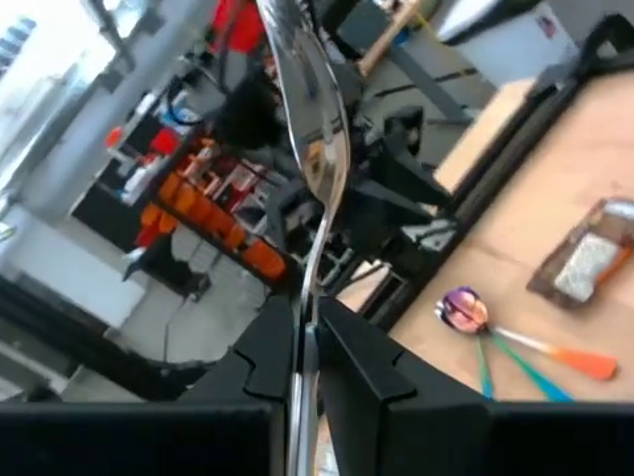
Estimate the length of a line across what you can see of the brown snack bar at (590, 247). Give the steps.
Actual size ≈ 5.8 cm
Endpoints: (572, 230), (614, 270)
Apparent size = √((614 − 572)² + (270 − 230)²) = 58 px
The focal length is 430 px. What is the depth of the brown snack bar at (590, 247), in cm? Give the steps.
Distance = focal length × actual size ÷ apparent size = 430 × 5.8 ÷ 58 = 43.0 cm
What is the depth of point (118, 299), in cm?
478.0
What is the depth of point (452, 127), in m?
2.64
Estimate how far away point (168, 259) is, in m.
4.33
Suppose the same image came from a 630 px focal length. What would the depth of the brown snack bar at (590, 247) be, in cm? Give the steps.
Distance = focal length × actual size ÷ apparent size = 630 × 5.8 ÷ 58 = 63.0 cm
